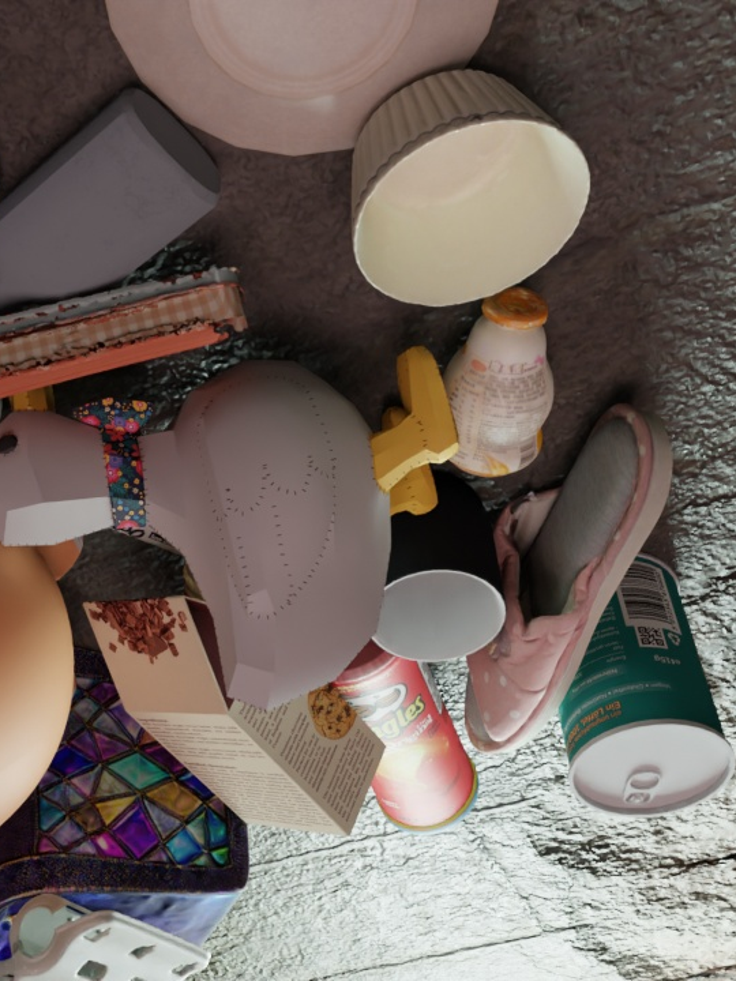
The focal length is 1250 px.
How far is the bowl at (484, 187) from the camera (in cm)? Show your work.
Edges: (351, 187), (590, 187)
Actual span parallel to the image plane ≈ 11.7 cm
Span in pixels = 590 − 351 = 239 px
Depth = focal length × actual span / span in pixels = 1250 × 11.7 / 239 = 61.2 cm
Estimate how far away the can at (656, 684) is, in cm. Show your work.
Edges: (634, 558), (713, 793)
Actual span parallel to the image plane ≈ 16.3 cm
Span in pixels = √((713 − 634)² + (793 − 558)²) = 248 px
Depth = focal length × actual span / span in pixels = 1250 × 16.3 / 248 = 82.2 cm
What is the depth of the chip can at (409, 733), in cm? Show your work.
Edges: (362, 648), (449, 824)
Actual span parallel to the image plane ≈ 14.2 cm
Span in pixels = √((449 − 362)² + (824 − 648)²) = 196 px
Depth = focal length × actual span / span in pixels = 1250 × 14.2 / 196 = 90.6 cm
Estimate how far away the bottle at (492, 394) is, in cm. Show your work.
Edges: (492, 296), (506, 475)
Actual span parallel to the image plane ≈ 10.2 cm
Span in pixels = √((506 − 492)² + (475 − 296)²) = 180 px
Depth = focal length × actual span / span in pixels = 1250 × 10.2 / 180 = 70.8 cm
